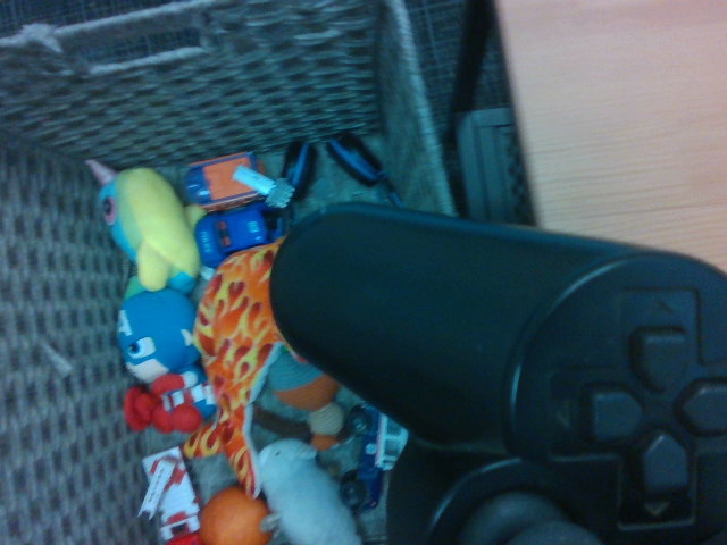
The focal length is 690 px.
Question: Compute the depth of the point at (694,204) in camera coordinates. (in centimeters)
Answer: The point at (694,204) sits about 33.3 cm away.

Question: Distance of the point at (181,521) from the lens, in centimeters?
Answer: The point at (181,521) sits about 70.3 cm away.

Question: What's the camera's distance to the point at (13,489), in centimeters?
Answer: About 51.1 cm.

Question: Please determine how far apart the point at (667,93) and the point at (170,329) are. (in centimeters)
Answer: Approximately 52.5 cm.

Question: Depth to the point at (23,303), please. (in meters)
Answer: The camera is 0.569 m from the point at (23,303).

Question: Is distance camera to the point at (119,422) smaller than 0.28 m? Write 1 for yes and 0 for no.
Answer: 0

